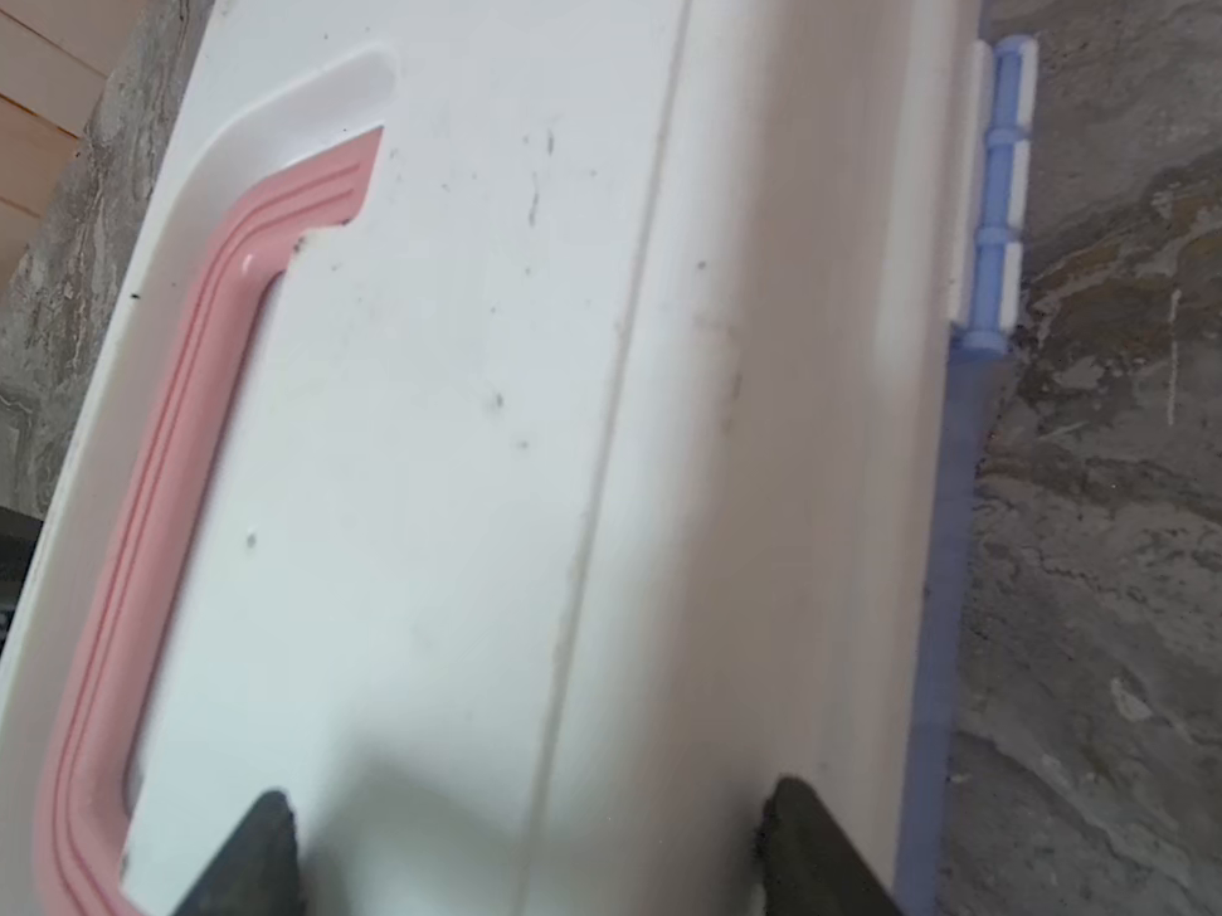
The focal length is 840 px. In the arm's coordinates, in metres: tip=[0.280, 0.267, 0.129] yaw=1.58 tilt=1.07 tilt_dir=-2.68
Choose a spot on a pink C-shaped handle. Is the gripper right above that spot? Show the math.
Pink C-shaped handle: pixel (313, 194)
Where the gripper would land: (502, 838)
Gap right in the picture ≈ -0.034 m
Gap up in the picture ≈ 0.090 m
Picture right, in the arm's axes = (cos(yaw), sin(yaw)) = (cos(1.58), sin(1.58)) = (-0.009, 1.000)
Picture up, in the arm's axes = (-sin(yaw), cos(yaw)) = (-1.000, -0.009)
Move = gap right * picture right + gap up * picture up = -0.034 * (-0.009, 1.000) + 0.090 * (-1.000, -0.009) = (-0.090, -0.035) m
New position = tip + move = (0.280, 0.267) + (-0.090, -0.035) = (0.190, 0.232) m
Distance to move = sqrt((-0.090)^2 + (-0.035)^2) = 0.097 m
Lined up (within 0.02 m)? 0.097 >= 0.02, so no
